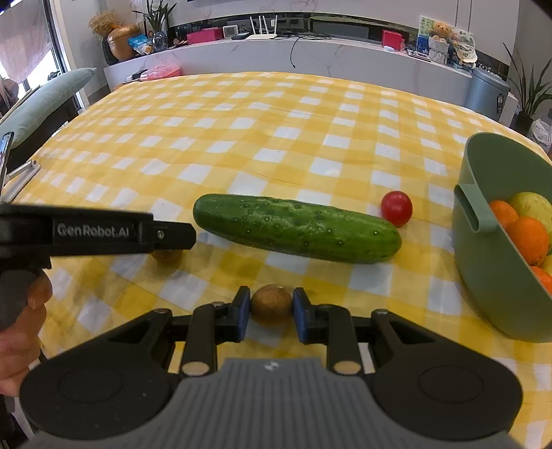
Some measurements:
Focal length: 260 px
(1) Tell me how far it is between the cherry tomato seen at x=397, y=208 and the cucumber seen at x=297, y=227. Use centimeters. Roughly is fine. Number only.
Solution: 9
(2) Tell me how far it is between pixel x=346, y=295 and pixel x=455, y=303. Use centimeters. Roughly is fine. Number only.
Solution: 9
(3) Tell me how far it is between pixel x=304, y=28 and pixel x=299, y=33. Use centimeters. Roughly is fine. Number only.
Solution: 5
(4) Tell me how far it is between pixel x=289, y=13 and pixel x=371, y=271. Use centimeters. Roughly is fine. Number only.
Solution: 192
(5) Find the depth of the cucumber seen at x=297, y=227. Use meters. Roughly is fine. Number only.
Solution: 0.17
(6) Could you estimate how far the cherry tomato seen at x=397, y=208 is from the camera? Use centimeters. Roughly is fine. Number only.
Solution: 19
